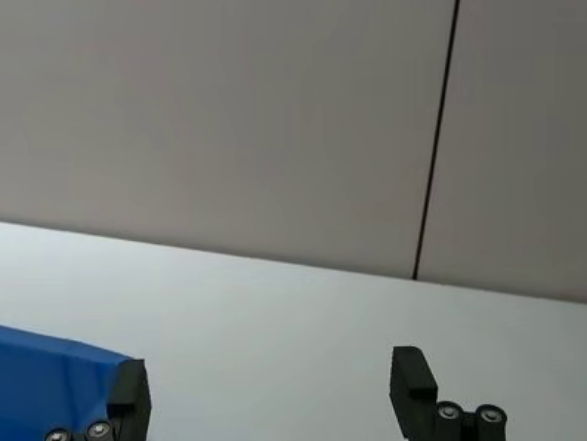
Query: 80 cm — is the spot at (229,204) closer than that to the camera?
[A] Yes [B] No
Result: A
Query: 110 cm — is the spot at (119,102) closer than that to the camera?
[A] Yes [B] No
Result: A
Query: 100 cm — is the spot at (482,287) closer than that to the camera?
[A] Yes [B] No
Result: A
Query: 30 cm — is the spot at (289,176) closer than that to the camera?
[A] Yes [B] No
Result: B
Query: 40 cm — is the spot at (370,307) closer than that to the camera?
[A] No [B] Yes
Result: A
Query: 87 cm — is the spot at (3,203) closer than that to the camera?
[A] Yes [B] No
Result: A
